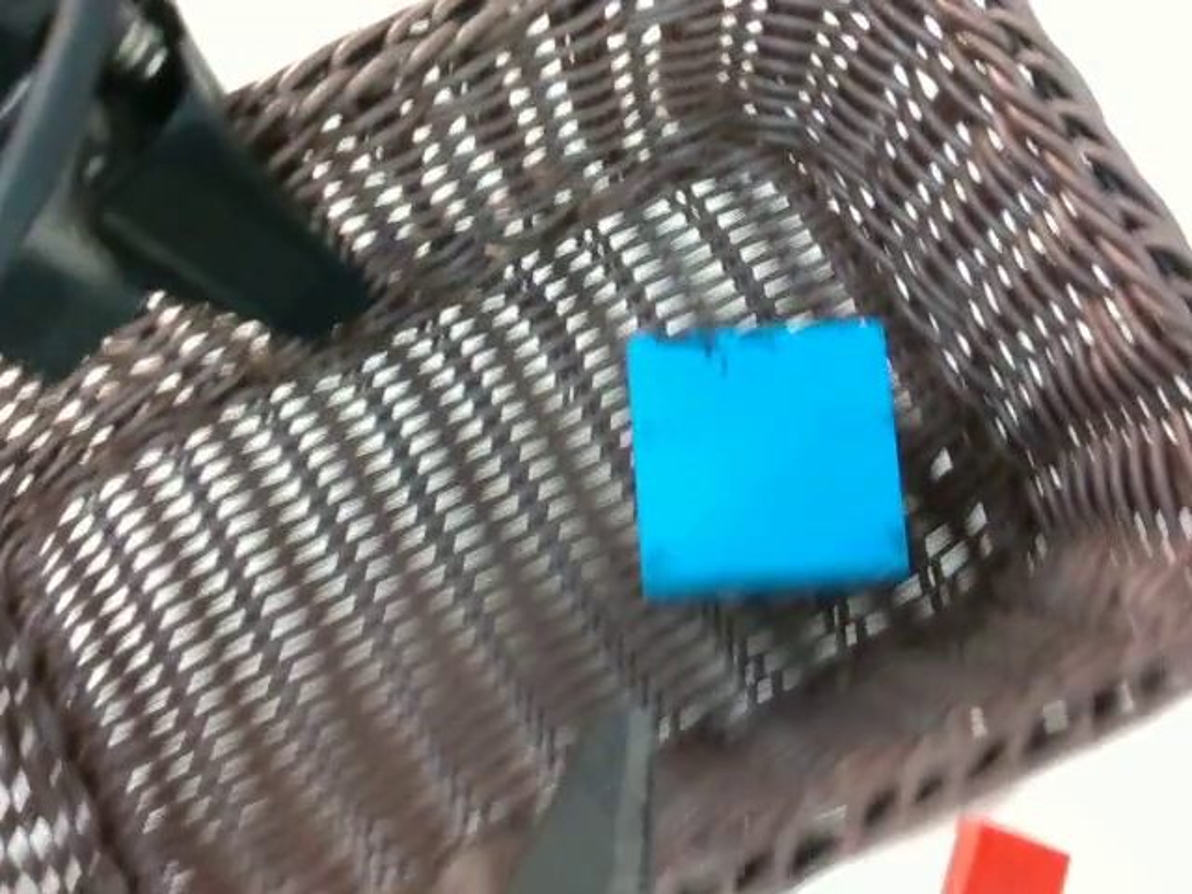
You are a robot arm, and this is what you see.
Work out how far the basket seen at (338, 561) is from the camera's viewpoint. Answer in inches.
Depth: 13.6 inches.
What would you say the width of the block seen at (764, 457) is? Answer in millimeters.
50 millimeters, roughly.
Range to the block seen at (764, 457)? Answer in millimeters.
The block seen at (764, 457) sits about 217 millimeters away.
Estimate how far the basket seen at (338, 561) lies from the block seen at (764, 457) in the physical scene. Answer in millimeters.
approx 171 millimeters
